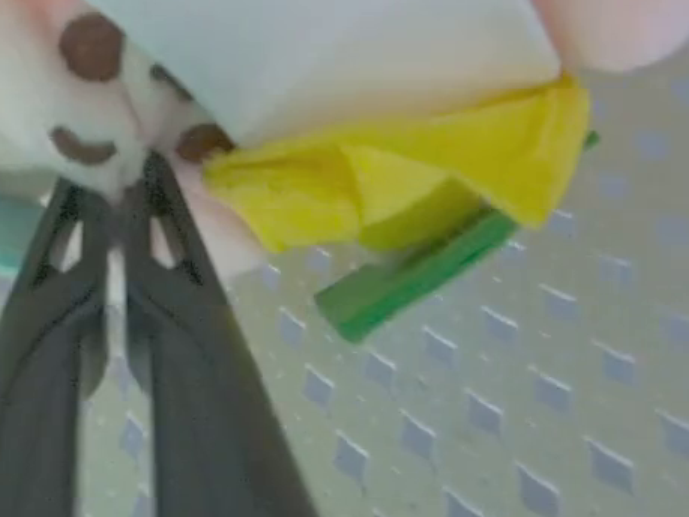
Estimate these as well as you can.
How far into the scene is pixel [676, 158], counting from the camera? 160mm.
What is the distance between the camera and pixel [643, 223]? 161mm.
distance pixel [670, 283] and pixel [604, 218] 16mm.
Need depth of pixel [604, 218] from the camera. 163mm.
